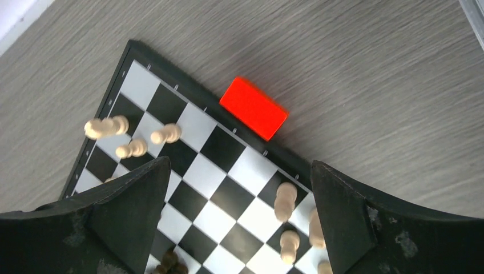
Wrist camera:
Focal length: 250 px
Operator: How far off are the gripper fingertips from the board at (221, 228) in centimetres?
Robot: 10.5
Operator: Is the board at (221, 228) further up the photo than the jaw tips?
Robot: no
